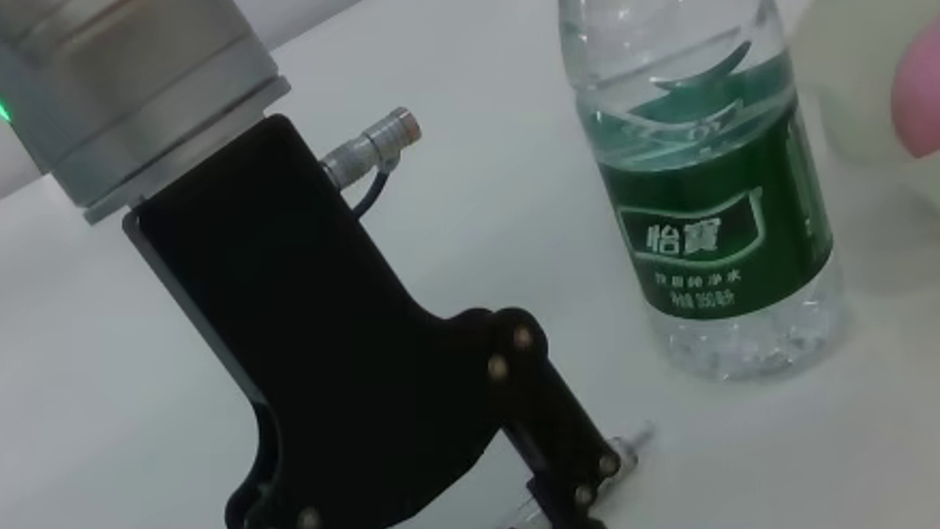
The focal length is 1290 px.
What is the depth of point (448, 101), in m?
0.670
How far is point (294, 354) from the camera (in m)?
0.279
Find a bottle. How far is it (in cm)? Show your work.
Location: (669, 24)
Endpoints: (590, 137), (793, 75)
Span in the image = √((793 − 590)² + (137 − 75)²) = 212 px
Physical span ≈ 5.8 cm
Distance from the camera = focal length × physical span / span in the image = 1290 × 5.8 / 212 = 35.3 cm
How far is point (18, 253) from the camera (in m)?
0.725
